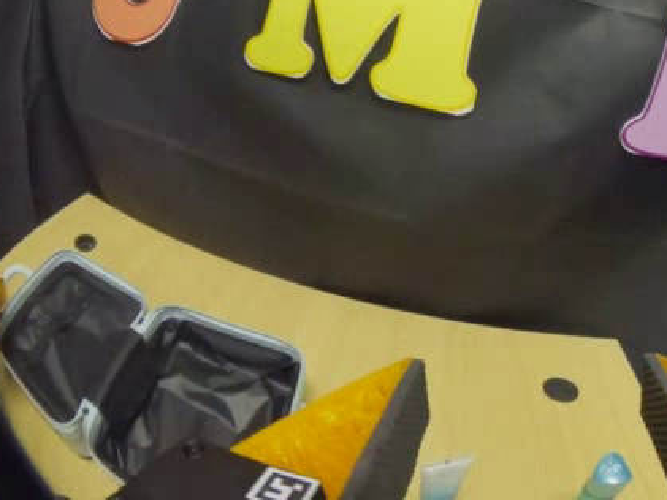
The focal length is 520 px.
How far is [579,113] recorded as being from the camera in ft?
2.090

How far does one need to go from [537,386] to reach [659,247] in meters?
0.339

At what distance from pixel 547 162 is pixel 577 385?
405 millimetres

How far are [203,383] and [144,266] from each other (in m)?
0.344

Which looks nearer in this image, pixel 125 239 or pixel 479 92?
pixel 479 92

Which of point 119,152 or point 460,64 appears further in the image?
point 119,152

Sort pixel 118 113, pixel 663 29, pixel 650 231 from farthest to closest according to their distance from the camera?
pixel 118 113 → pixel 650 231 → pixel 663 29

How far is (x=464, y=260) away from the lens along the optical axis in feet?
2.721

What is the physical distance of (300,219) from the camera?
2.849 feet

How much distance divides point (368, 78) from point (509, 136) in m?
0.230

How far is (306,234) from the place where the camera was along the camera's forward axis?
0.883 metres

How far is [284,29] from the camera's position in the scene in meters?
0.717

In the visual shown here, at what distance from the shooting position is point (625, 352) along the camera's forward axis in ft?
2.810

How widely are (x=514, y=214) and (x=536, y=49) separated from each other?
11.18 inches

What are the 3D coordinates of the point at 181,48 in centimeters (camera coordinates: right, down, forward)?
(-28.3, -36.1, 80.2)

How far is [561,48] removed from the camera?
613 millimetres

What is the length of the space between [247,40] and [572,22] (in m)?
0.492

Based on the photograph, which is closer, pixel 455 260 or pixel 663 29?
pixel 663 29

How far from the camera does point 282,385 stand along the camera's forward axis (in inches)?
25.46

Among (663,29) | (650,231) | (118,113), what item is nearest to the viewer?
(663,29)

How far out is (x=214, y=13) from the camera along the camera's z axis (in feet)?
2.478

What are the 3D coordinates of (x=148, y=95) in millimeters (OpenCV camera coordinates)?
(-352, -286, 859)

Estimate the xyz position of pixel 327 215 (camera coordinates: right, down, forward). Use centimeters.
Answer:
(-1.1, -6.2, 84.9)
